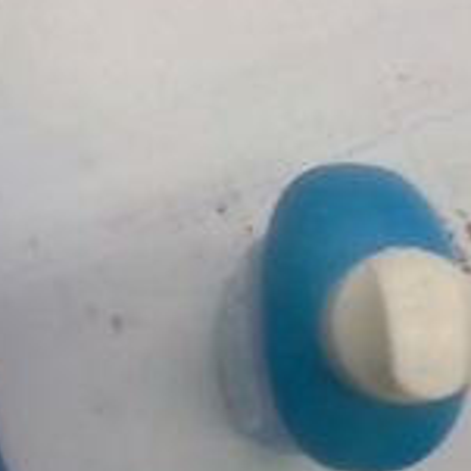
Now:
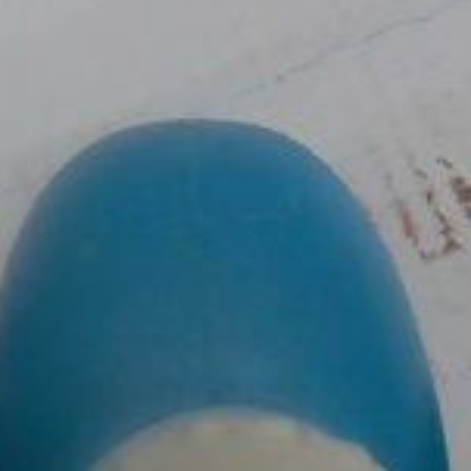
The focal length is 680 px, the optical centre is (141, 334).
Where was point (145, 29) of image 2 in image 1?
[257, 118]
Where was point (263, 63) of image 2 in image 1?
[338, 143]
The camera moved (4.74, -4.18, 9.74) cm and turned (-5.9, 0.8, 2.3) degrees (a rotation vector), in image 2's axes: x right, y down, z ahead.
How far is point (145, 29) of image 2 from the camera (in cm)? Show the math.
In image 1: (257, 118)
Lens distortion: small
Corrected for the turn = (257, 118) rotated by (5.9, -0.8, -2.3) degrees = (241, 34)
Parallax in x = 241 - 145 = 96 px
Pixels from centre = 241 - 141 = 100 px
Depth = (focal length × move right - pixels from centre × move ahead) / parallax = (680 × 4.74 - 100 × 9.74) / 96 = (3223.2 - 974) / 96 = 2249.2 / 96 = 23.4 cm
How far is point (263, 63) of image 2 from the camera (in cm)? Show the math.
In image 1: (338, 143)
Lens distortion: small
Corrected for the turn = (338, 143) rotated by (5.9, -0.8, -2.3) degrees = (325, 58)
Parallax in x = 325 - 263 = 62 px
Pixels from centre = 325 - 141 = 184 px
Depth = (focal length × move right - pixels from centre × move ahead) / parallax = (680 × 4.74 - 184 × 9.74) / 62 = (3223.2 - 1792.16) / 62 = 1431.04 / 62 = 23.1 cm
